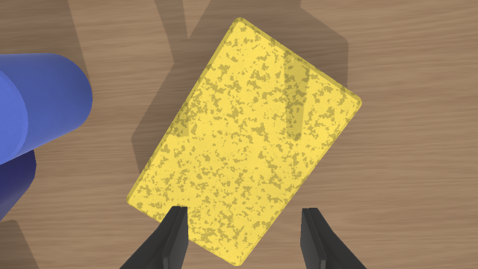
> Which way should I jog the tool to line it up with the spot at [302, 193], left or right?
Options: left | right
right
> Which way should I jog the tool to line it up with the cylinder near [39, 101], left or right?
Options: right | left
left
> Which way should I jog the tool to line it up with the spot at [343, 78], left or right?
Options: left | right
right
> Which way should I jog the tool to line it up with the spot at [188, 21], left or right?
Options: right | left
left
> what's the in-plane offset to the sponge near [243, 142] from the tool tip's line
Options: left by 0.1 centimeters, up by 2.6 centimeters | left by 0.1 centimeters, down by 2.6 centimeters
left by 0.1 centimeters, up by 2.6 centimeters
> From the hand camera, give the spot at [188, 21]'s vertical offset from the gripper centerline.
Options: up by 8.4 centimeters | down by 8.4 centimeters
up by 8.4 centimeters
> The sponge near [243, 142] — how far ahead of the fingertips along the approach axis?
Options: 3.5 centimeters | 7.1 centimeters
3.5 centimeters
